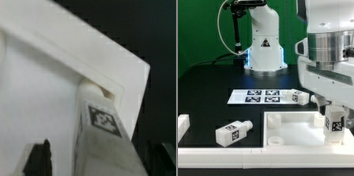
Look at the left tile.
Please report the distance between the lens and the leg at x=102, y=126. [centimeters] 7.1 cm
how far is it point x=40, y=130 to the leg at x=102, y=126
[centimeters] 10.8 cm
In terms of depth, which comes first from the camera: point x=5, y=157 or point x=96, y=89? point x=96, y=89
How far off is point x=105, y=22 from whoever took this picture? [centimeters] 14.1 cm
At what distance from the camera does point x=67, y=30 appear? [centimeters] 11.3 cm
Point x=40, y=130 — depth? [centimeters] 15.3 cm
